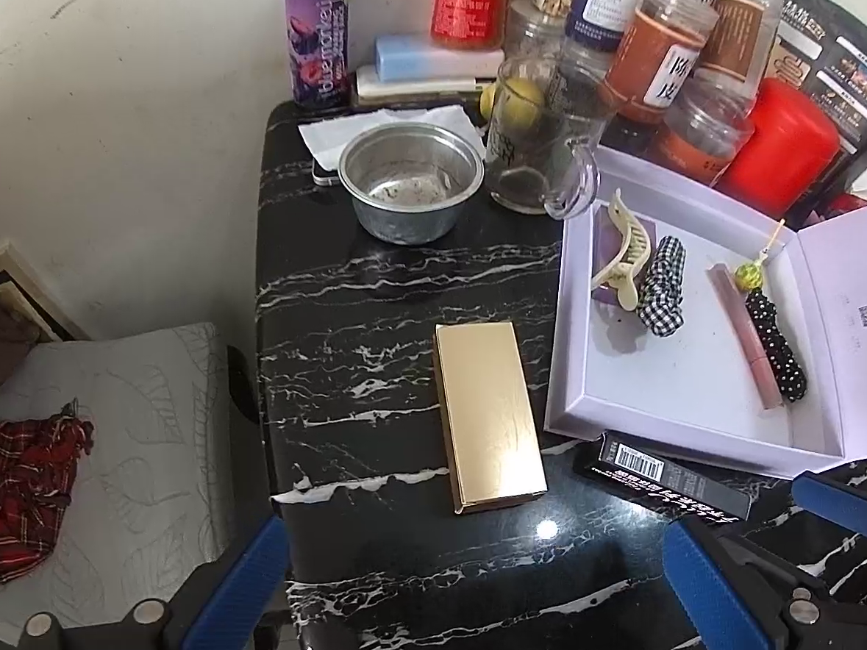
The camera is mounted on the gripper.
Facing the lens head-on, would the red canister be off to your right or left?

left

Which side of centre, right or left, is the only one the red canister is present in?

right

